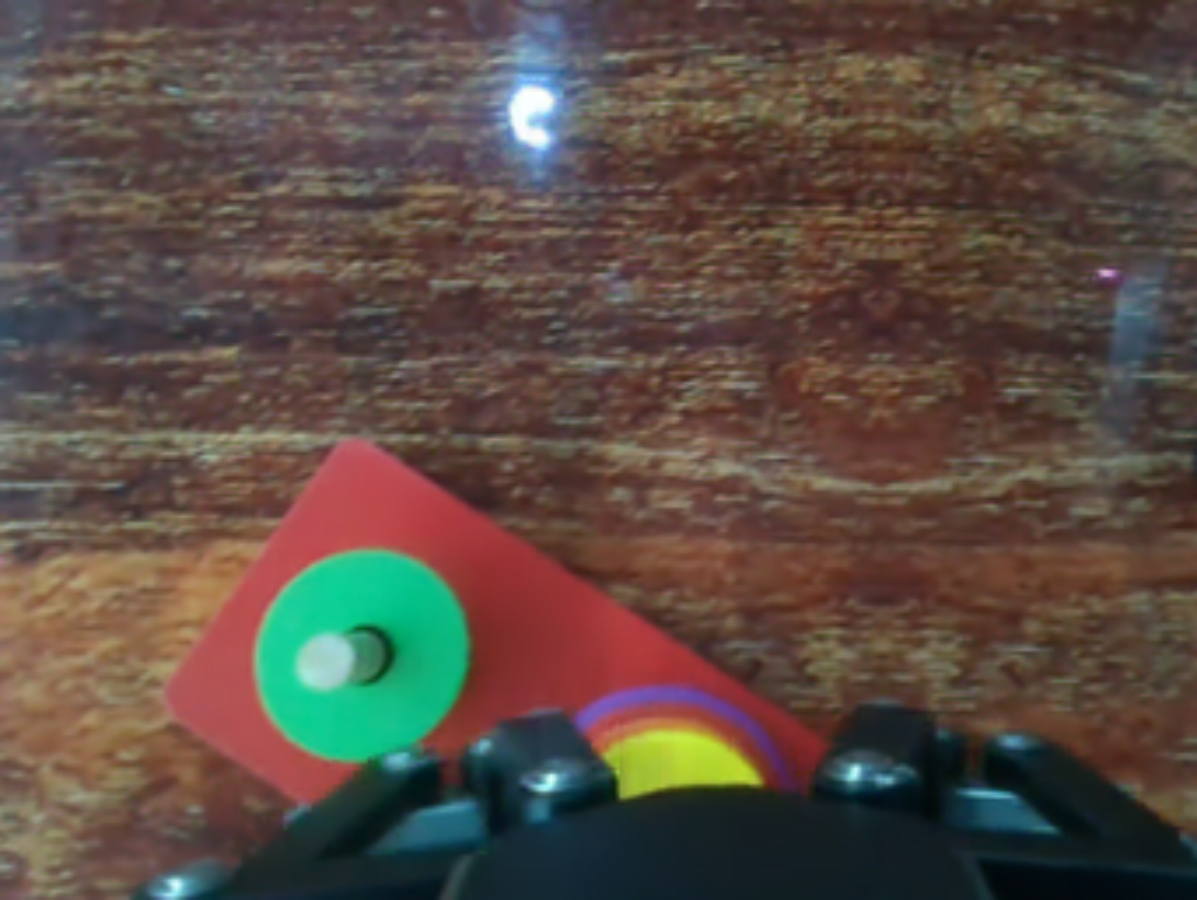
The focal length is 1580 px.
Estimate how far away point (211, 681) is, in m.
0.288
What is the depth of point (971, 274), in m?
0.325
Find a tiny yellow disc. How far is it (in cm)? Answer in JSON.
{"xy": [666, 758], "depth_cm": 25.6}
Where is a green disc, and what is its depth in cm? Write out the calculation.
Position in the image: (362, 590)
Endpoints: (257, 656), (467, 656)
Size in pixels = 467 - 257 = 210 px
Real size ≈ 3.3 cm
Distance from the camera = focal length * real size / size in pixels = 1580 * 3.3 / 210 = 24.8 cm
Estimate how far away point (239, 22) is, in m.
0.323
